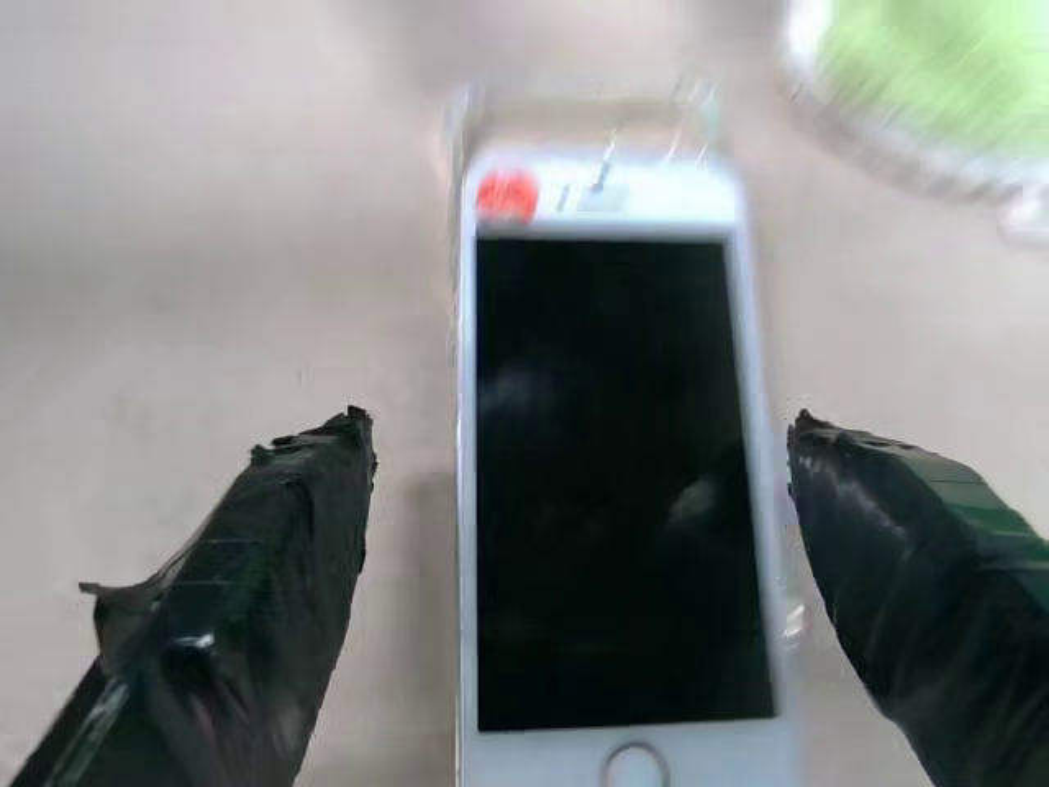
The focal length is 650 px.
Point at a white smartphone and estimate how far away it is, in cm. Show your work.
Location: (566, 269)
Endpoints: (458, 468), (772, 468)
Size in the image = 772 − 458 = 314 px
True size ≈ 6.1 cm
Distance = focal length × true size ÷ size in the image = 650 × 6.1 ÷ 314 = 12.6 cm
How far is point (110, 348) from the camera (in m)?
0.12
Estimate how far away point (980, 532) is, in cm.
6.2
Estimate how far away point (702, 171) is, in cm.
14.2
